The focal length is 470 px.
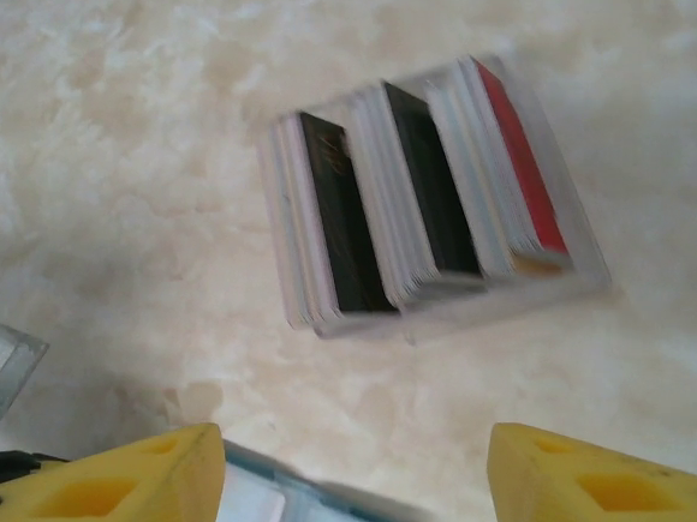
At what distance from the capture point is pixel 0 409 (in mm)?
211

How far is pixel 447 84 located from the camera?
19.6cm

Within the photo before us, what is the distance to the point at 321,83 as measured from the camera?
0.946ft

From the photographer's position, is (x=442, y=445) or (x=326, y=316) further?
(x=442, y=445)

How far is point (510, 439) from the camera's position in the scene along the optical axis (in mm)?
81

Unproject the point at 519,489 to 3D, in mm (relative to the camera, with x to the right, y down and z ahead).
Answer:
(28, 38, 77)

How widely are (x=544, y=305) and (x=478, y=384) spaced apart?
0.05m

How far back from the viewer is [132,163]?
32.6 centimetres

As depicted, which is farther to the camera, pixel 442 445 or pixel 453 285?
pixel 442 445

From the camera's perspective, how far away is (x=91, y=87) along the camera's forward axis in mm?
361

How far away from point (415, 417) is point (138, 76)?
30.5cm

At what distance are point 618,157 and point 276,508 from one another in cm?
23.4

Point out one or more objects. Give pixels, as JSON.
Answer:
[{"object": "clear ribbed rack", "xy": [430, 196]}]

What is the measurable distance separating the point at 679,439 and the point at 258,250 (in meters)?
0.22

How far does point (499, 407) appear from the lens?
210mm

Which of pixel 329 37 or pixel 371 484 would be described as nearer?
pixel 371 484

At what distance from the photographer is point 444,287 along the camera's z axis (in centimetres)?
18.3

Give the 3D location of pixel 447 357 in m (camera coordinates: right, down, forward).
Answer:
(0.047, 0.046, 0.223)
